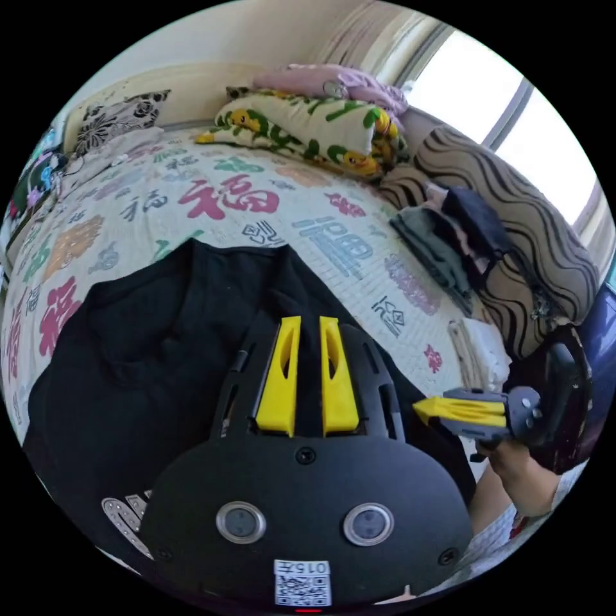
Estimate how far from the lens the spot at (388, 221) is.
55.4 cm
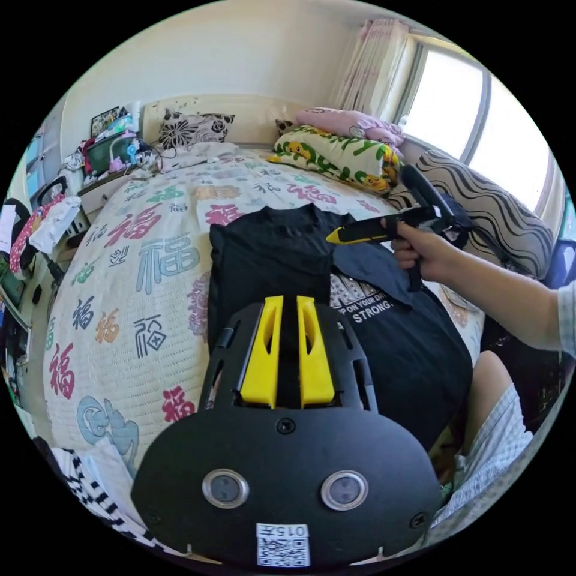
Estimate how far from the lens the spot at (389, 263) is.
43.1 cm
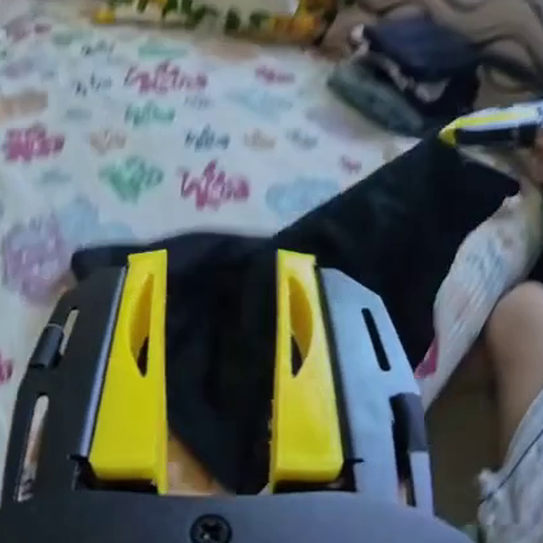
Estimate how far from the lens the spot at (319, 50) is.
128.3 cm
